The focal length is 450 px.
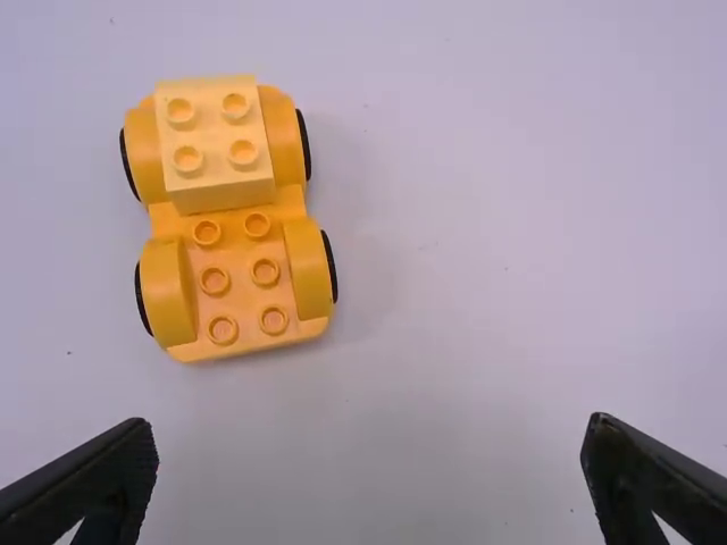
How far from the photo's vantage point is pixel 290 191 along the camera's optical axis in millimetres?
157

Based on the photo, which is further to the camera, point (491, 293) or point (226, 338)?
point (491, 293)

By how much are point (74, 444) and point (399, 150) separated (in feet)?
0.531

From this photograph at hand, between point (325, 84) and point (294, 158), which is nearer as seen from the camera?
point (294, 158)

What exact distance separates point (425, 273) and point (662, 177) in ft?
0.429

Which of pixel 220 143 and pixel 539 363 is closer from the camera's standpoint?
pixel 220 143

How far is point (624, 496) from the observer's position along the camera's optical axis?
0.265ft

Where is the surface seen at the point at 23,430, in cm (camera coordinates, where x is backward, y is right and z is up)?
(-14.3, -11.1, -5.0)

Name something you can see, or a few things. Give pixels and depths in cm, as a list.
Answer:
- paler four-stud block (217, 147): 13.6 cm

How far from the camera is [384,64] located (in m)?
0.201

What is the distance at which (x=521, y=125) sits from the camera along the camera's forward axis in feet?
0.672

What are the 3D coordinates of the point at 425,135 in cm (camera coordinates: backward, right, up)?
(-19.5, 2.6, 6.2)

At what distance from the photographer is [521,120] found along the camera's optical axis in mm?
206

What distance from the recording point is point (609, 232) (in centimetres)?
19.8

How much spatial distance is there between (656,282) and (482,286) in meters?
0.082

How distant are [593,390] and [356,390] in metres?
0.096

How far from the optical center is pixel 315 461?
0.155 metres

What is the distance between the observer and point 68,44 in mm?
179
